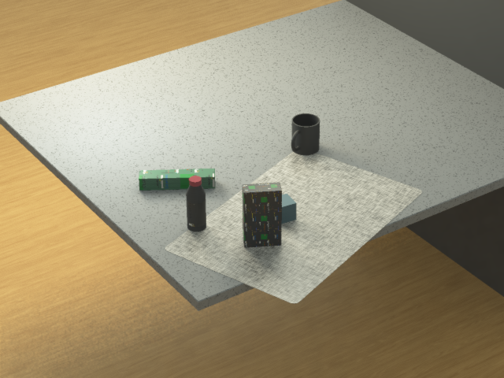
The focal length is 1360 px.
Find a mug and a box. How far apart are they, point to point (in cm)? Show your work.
Mug: pixel (305, 134), depth ≈ 364.8 cm
Box: pixel (262, 215), depth ≈ 326.7 cm
Gap across the image ≈ 24.2 cm
Depth gap = 364.8 - 326.7 = 38.1 cm
Straight-line distance = √(gap across the image² + depth gap²) = √(24.2² + 38.1²) = 45.1 cm
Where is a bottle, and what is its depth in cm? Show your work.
Location: (196, 205)
Edges: (194, 175), (197, 231)
Size in the image = √((197 - 194)² + (231 - 175)²) = 56 px
Actual size ≈ 14.5 cm
Distance from the camera = focal length × actual size / size in the image = 1360 × 14.5 / 56 = 352.1 cm
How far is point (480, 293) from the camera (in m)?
4.328
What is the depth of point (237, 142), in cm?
374.9
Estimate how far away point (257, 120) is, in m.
3.853
